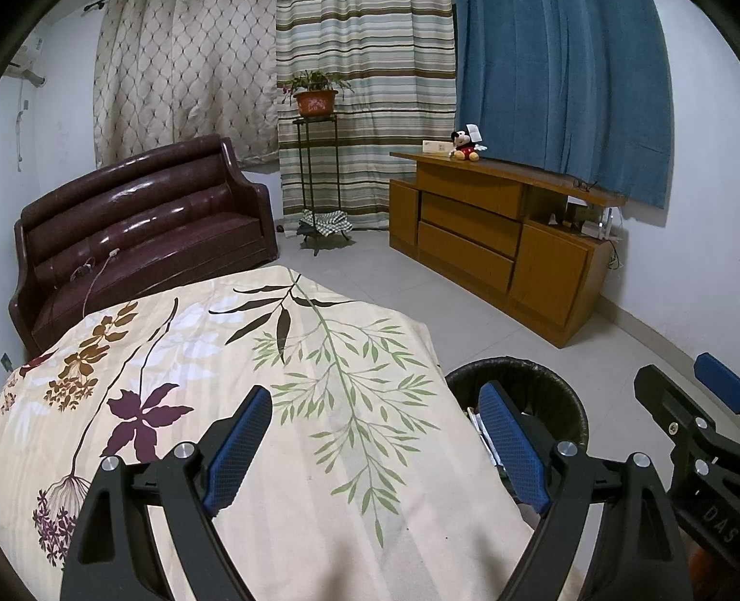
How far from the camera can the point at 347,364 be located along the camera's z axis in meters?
0.30

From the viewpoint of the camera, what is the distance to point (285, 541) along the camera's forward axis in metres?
0.15

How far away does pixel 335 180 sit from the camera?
2076 mm

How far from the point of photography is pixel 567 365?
103.6cm

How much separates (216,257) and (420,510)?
70.32 inches

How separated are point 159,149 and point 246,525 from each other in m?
2.38

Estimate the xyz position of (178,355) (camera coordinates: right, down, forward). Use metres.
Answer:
(-0.244, 0.068, 0.314)

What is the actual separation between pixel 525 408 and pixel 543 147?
60.61 inches

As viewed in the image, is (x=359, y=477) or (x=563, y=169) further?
(x=563, y=169)

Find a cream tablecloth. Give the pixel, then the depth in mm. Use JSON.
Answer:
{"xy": [293, 420], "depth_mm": 246}

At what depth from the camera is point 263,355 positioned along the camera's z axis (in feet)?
1.05

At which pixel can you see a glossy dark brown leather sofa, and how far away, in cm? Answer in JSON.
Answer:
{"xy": [135, 237], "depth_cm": 148.2}

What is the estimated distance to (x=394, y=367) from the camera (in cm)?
29.6

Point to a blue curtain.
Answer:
(563,83)

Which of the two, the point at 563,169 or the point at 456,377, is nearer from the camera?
the point at 456,377

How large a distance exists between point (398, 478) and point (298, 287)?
14.31 inches

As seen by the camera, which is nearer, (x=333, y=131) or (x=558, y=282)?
(x=558, y=282)

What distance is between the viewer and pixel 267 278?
0.52 m

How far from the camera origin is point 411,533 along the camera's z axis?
156mm

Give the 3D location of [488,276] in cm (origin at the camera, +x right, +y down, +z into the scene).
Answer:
(59.0, -12.1, 139.1)
